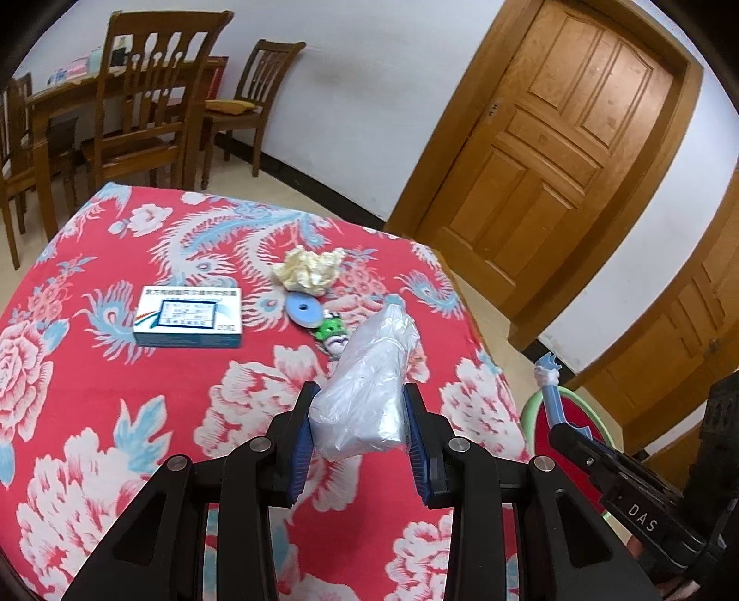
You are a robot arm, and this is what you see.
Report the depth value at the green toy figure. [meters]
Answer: 0.235 m.
